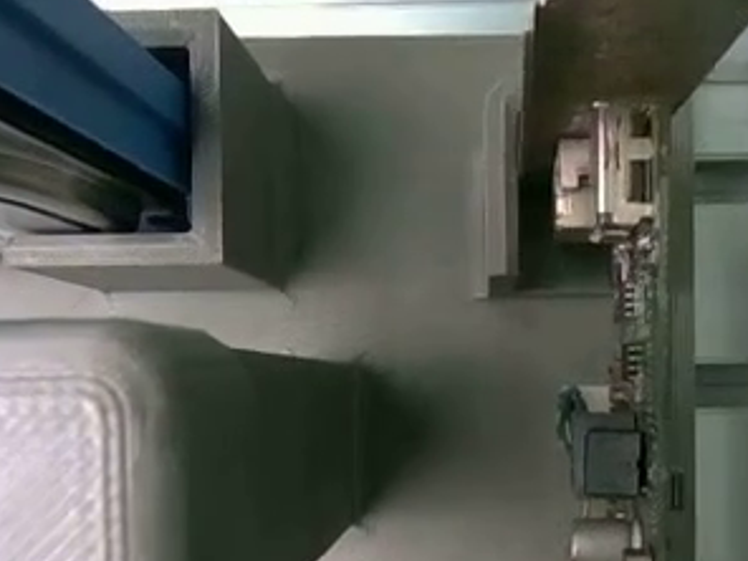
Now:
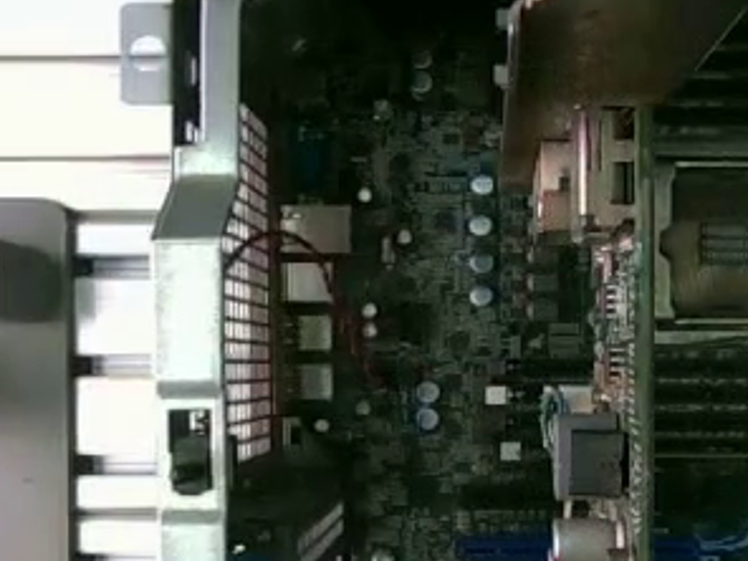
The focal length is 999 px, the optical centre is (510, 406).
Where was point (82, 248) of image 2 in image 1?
[713, 144]
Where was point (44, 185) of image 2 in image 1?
hidden
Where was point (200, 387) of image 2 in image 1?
out of view
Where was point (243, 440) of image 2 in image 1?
out of view
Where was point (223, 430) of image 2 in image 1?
out of view
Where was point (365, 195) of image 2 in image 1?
out of view
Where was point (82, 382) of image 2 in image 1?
[711, 420]
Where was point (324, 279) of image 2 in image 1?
out of view
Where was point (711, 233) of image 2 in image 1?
out of view
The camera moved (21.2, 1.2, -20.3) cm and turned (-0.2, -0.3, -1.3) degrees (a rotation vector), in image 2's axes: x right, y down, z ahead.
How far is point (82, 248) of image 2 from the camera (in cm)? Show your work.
In image 1: (713, 144)
Lens distortion: small
With the camera's turn undone = (713, 144) rotated by (0.2, 0.3, 1.3) degrees = (725, 145)
Shift in x = 725 - 82 = 643 px
Pixels from centre = 725 - 510 = 215 px
Depth = (focal length · move right - pixels from centre · move ahead) / shift = (999 · 21.2 - 215 · (-20.3)) / 643 = (21178.8 - (-4364.5)) / 643 = 25543.3 / 643 = 39.7 cm
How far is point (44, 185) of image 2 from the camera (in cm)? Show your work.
In image 1: hidden, so can't triangulate
Depth ≈ 39.4 cm
